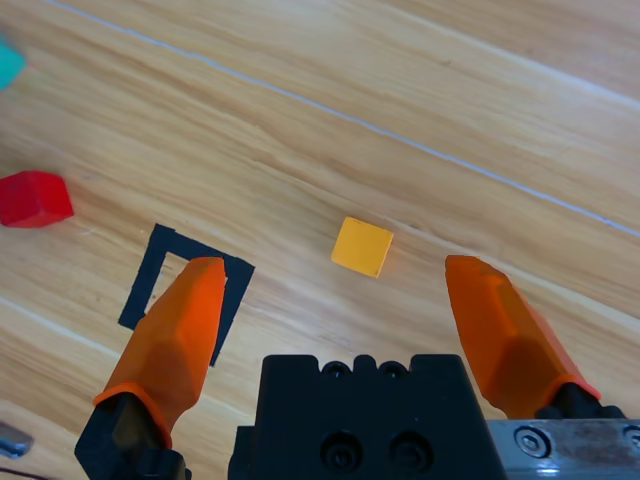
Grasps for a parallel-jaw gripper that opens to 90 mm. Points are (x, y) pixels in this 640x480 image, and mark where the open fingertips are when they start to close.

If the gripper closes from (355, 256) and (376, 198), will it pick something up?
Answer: No

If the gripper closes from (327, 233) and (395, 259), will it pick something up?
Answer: Yes

